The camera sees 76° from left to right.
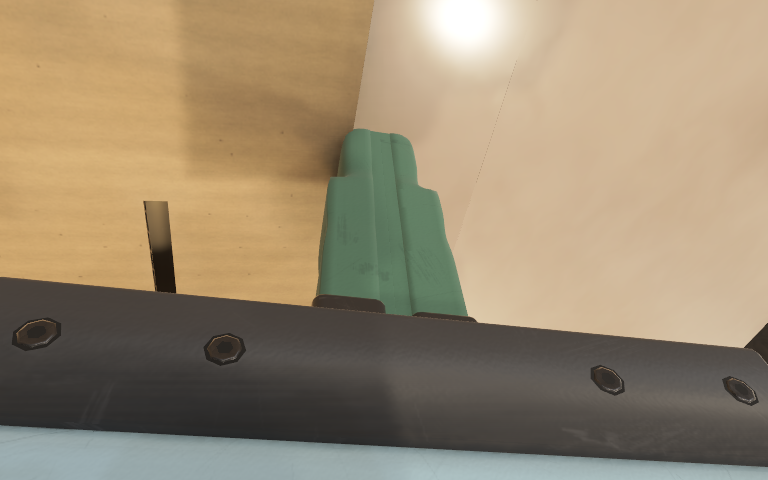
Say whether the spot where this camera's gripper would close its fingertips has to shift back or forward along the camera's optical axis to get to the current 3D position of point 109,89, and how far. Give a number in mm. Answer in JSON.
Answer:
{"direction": "back", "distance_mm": 32}

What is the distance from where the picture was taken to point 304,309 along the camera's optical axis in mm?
66

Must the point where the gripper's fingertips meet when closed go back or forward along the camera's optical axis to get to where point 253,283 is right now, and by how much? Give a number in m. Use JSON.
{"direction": "forward", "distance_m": 0.018}

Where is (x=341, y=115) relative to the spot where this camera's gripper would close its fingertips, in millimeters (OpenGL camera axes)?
(-9, 10, 14)

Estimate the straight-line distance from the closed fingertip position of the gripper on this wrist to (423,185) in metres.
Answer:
0.072

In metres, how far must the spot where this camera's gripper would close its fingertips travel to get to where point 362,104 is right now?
0.041

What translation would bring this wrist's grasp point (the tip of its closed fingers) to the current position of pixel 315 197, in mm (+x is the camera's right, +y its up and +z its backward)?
(-18, -11, -2)

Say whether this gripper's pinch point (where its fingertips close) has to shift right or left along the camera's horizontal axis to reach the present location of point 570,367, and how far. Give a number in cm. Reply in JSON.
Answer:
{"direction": "right", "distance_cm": 2.9}

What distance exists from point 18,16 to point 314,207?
8.4 centimetres

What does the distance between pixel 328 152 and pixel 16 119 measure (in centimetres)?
7.7

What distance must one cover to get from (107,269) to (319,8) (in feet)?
0.334

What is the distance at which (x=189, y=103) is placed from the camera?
125mm

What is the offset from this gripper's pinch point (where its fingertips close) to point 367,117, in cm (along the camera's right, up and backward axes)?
(-0.3, 2.2, -3.5)

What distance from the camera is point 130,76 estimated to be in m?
0.118

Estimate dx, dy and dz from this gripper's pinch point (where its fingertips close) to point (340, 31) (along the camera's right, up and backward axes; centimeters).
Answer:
(-0.8, 2.8, 2.8)

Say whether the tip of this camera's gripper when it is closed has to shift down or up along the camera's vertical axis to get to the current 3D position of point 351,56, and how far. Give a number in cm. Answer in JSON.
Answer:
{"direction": "up", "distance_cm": 2.3}

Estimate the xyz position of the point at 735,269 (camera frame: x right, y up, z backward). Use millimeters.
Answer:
(308, -26, -430)

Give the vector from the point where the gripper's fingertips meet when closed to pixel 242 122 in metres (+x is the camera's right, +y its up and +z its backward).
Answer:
(-0.035, 0.007, 0.019)

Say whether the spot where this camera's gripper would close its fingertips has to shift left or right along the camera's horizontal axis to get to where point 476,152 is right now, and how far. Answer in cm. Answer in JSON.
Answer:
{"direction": "right", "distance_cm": 4.5}

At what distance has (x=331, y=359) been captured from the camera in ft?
0.199
